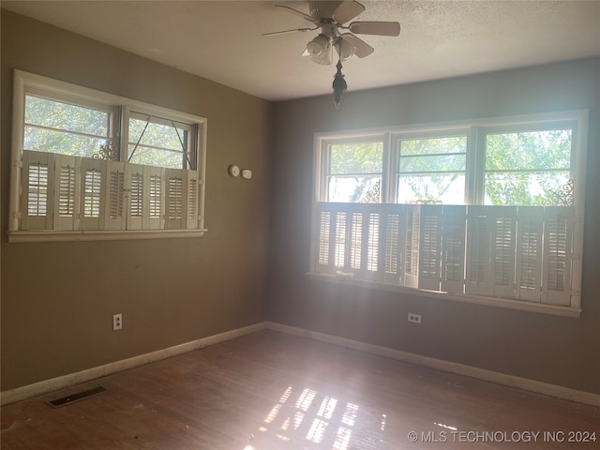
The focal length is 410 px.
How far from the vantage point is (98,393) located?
9.61ft

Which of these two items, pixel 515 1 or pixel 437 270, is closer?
pixel 515 1

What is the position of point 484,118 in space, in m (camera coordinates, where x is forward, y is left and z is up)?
(3.45, -1.57, 0.90)

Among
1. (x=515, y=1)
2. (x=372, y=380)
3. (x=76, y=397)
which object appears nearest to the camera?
(x=515, y=1)

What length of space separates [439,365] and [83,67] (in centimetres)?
379

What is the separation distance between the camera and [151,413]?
2666 millimetres

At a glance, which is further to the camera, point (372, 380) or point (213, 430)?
point (372, 380)

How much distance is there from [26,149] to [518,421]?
3.80 m

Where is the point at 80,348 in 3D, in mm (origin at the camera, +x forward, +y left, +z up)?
(3080, 1667, -935)

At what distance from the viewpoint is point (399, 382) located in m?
3.32

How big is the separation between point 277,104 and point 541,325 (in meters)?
3.43

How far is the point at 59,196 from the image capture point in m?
2.89

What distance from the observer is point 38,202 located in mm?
2795

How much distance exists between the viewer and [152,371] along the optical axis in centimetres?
336

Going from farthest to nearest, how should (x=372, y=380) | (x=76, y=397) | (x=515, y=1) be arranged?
(x=372, y=380) → (x=76, y=397) → (x=515, y=1)

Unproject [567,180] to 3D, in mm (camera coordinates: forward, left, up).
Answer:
(3150, -2076, 345)

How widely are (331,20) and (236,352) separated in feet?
9.70

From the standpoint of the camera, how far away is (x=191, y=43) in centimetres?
305

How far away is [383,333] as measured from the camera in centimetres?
396

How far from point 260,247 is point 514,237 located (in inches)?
102

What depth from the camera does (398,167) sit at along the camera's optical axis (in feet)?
12.9

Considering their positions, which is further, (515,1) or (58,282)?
(58,282)

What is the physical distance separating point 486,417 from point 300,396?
1.29 metres
